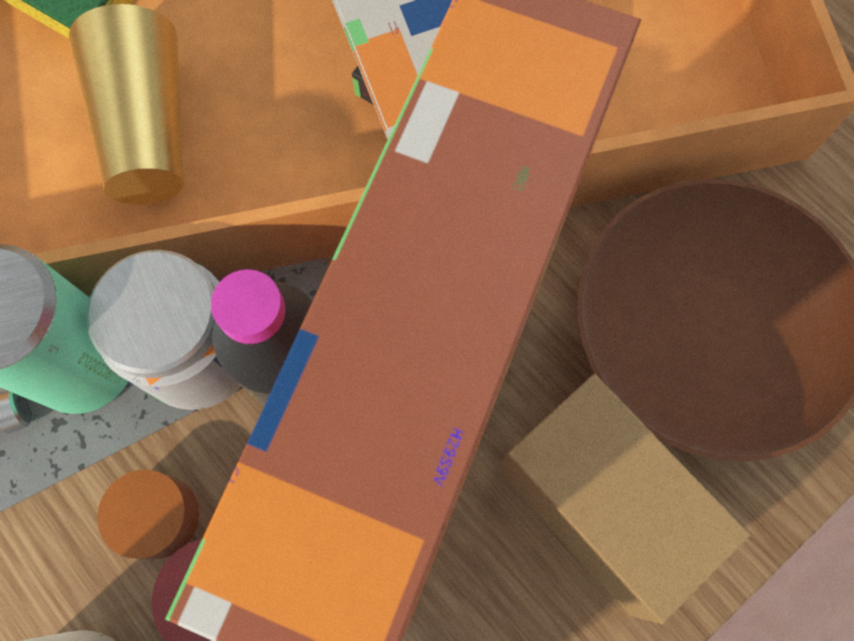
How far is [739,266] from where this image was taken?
1.750 feet

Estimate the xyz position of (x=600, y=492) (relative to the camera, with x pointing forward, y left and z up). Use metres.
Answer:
(0.431, -0.089, -0.088)

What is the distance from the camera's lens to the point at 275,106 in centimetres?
57.0

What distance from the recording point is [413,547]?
201mm

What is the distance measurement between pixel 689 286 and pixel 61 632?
1.409ft

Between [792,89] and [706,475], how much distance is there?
0.844 ft

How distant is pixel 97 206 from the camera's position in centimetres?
55.0

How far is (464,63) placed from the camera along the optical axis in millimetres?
238

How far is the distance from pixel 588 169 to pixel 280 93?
220mm

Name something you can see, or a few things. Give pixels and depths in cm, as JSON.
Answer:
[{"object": "jar", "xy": [160, 328], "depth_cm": 43.1}, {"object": "cup", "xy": [131, 100], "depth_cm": 50.4}]

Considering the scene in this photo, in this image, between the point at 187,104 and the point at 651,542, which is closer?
the point at 651,542

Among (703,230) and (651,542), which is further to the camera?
(703,230)

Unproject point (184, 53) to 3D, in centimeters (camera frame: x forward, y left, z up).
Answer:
(58.2, 16.8, 18.5)

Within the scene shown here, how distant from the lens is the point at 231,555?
20.1 centimetres

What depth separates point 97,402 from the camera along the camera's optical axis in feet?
1.644

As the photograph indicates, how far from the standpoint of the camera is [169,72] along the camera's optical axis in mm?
528

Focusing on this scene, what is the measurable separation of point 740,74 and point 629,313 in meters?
0.192

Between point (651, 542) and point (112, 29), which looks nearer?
point (651, 542)
